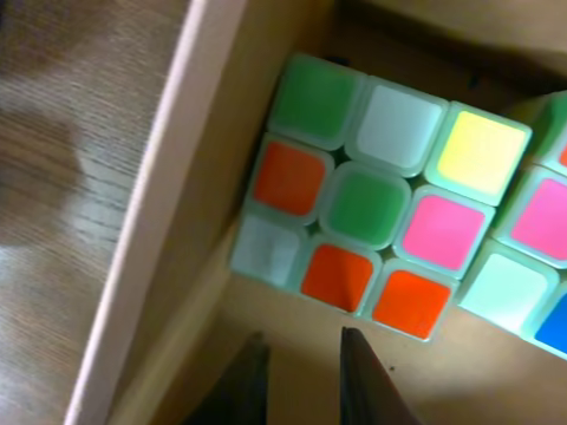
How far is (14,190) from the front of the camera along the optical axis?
0.572 feet

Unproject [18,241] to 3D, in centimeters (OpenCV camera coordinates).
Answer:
(-12.4, 1.4, 18.1)

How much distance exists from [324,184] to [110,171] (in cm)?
11.1

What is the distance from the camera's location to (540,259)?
0.086m

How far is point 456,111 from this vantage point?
3.25 inches

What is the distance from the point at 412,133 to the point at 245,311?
0.363ft

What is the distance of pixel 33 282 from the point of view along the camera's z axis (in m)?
0.184

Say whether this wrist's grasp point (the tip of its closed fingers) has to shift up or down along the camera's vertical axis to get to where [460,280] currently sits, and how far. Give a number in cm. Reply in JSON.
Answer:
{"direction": "up", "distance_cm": 1.8}

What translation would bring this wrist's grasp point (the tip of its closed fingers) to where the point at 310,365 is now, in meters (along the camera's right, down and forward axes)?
(0.009, 0.032, 0.072)

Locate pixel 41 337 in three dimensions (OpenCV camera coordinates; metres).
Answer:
(-0.119, 0.062, 0.191)

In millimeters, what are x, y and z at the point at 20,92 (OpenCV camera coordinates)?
(-111, -51, 163)

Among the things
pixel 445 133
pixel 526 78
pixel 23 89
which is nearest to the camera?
pixel 445 133

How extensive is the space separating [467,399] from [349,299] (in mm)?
104

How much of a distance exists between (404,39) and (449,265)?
8.3 centimetres

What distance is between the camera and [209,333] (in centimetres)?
17.1

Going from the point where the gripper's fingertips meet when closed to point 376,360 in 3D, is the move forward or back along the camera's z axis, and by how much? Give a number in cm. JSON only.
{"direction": "back", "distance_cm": 2.1}

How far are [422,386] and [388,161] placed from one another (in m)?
0.117

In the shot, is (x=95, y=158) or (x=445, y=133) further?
(x=95, y=158)

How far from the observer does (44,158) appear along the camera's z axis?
16.8 centimetres

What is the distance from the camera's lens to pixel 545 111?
9.1 cm

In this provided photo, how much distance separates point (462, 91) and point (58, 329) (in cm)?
20.7

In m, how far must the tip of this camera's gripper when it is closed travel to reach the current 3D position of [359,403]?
0.034

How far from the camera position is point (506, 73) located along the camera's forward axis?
0.383 feet

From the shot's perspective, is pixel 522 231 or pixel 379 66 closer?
pixel 522 231

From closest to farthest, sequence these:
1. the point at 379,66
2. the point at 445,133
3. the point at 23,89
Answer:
1. the point at 445,133
2. the point at 379,66
3. the point at 23,89

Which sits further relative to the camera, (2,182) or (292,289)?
(2,182)

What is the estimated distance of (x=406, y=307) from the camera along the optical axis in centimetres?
9.3
